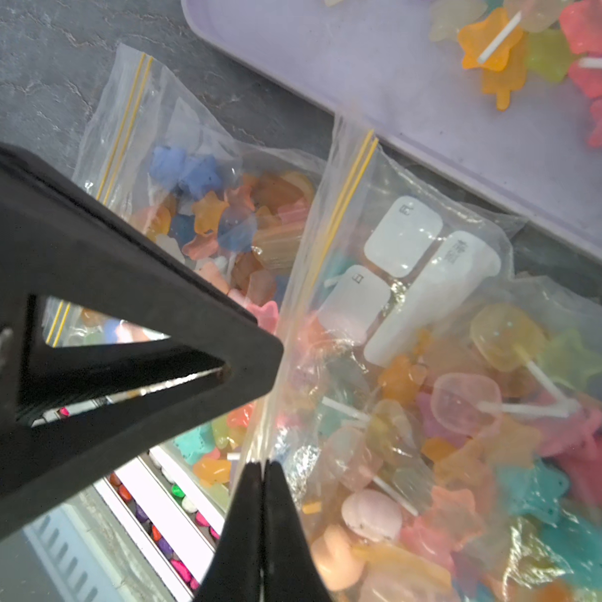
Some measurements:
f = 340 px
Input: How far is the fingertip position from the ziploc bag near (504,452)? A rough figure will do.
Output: 9 cm, roughly.
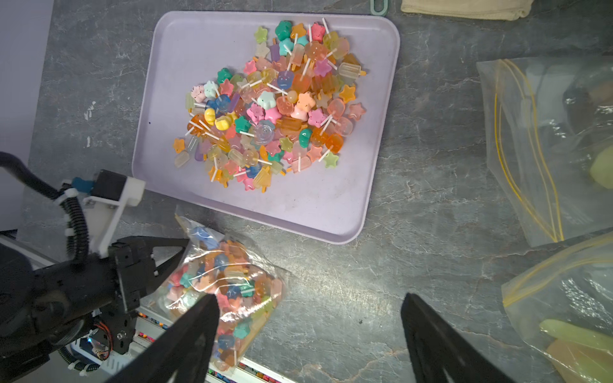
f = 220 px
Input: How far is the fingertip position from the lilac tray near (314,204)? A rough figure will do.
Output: 20 cm, roughly.
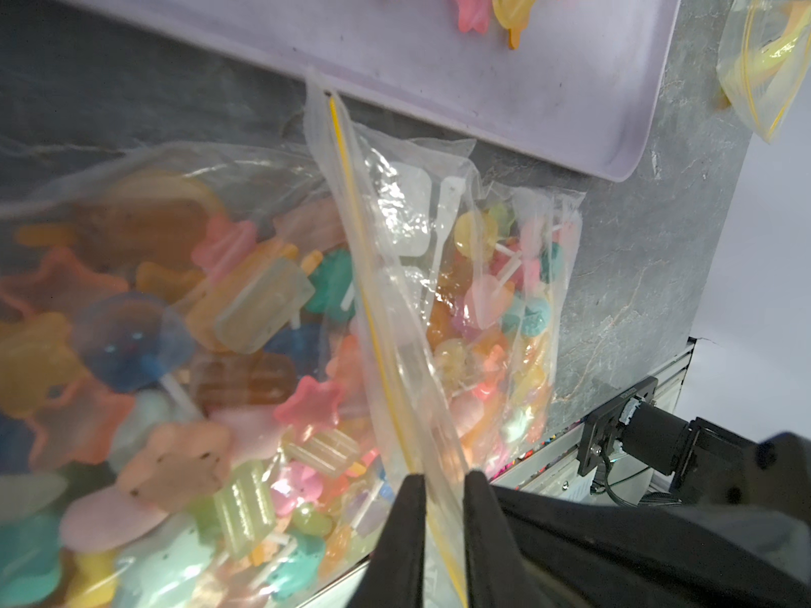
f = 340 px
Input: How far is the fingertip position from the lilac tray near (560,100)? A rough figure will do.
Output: 18 cm, roughly.
